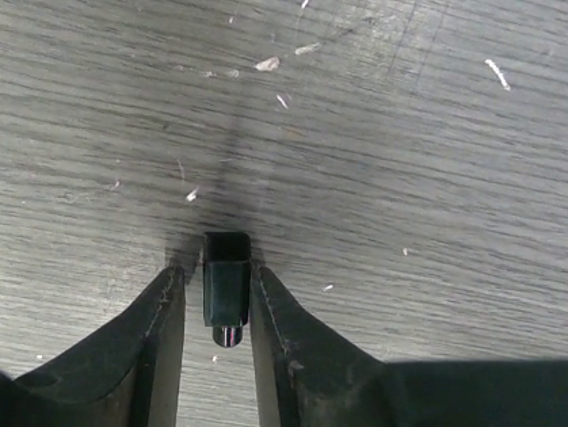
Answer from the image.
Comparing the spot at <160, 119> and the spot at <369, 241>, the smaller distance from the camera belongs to the spot at <160, 119>.
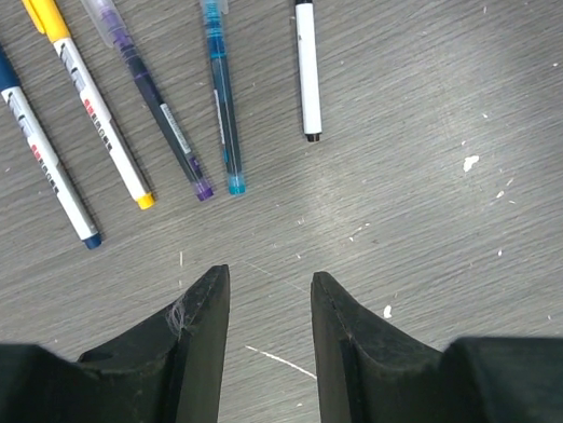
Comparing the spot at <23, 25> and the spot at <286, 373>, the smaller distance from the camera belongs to the spot at <23, 25>.
